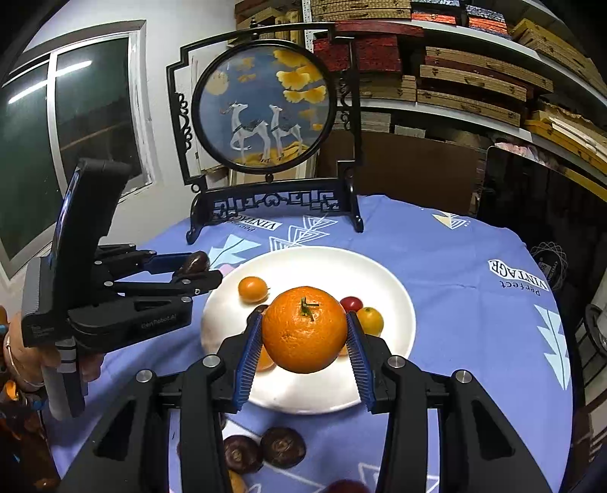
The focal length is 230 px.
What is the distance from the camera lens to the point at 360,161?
463 mm

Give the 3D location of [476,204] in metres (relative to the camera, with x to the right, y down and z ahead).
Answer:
(0.814, -0.255, 0.868)

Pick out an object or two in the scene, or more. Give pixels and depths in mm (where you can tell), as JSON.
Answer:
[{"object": "bumpy orange", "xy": [304, 328], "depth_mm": 98}, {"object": "dark window", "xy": [68, 125]}]

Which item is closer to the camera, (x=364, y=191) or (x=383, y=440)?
(x=383, y=440)

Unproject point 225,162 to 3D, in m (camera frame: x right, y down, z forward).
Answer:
(-0.173, -0.208, 0.458)

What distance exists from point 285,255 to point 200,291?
20.0cm

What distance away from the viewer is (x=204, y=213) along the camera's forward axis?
520 millimetres

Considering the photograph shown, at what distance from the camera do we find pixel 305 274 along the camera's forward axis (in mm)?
355

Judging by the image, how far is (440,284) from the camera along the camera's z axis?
319 millimetres

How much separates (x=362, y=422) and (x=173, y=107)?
0.622 m

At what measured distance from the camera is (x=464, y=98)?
66.9 cm

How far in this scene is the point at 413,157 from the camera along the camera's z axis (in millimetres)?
953

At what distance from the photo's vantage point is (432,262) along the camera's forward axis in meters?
0.366

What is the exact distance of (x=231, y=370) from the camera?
2.82 inches

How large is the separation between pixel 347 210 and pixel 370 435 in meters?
0.464

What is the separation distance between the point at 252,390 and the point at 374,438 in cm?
12.7

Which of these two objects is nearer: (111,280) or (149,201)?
(111,280)

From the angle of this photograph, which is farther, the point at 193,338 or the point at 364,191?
the point at 364,191
